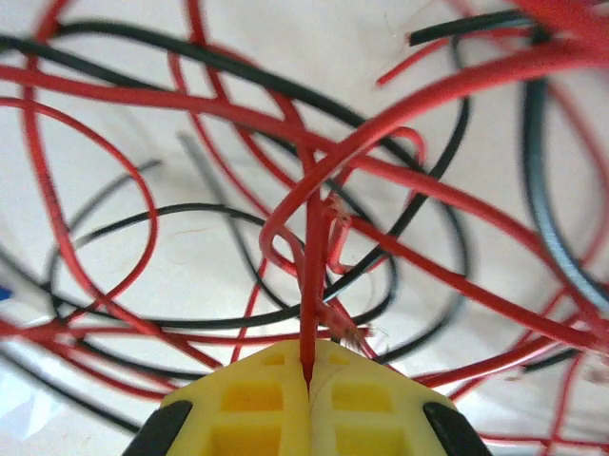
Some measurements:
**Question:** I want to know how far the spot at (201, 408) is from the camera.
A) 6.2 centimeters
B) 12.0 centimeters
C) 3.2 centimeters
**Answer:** A

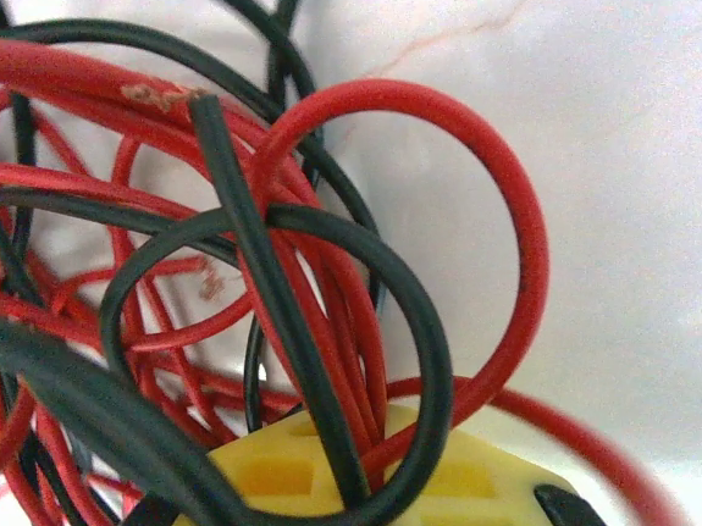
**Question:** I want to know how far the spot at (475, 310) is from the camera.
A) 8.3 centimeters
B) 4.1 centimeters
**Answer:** A

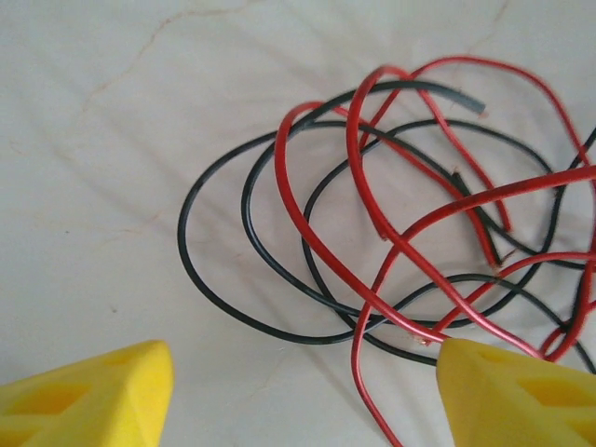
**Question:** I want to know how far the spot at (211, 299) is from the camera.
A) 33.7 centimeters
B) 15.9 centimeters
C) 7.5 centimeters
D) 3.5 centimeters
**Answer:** B

